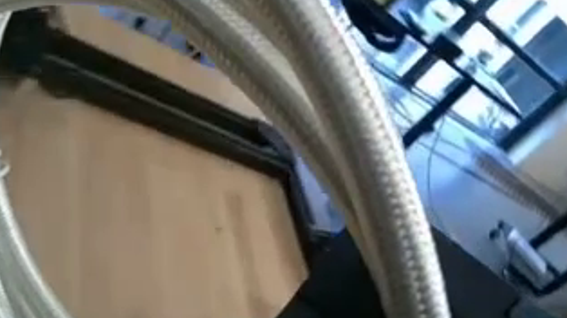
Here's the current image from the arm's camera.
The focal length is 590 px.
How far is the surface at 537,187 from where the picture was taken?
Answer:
518 cm, roughly.
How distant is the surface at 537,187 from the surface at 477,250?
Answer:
Looks like 208 cm.
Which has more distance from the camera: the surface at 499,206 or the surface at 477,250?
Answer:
The surface at 499,206 sits farther back.
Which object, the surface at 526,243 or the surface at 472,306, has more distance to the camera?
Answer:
The surface at 526,243, by depth.
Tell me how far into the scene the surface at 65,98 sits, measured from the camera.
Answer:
Roughly 58 cm.
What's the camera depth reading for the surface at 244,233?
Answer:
Depth: 62 cm.
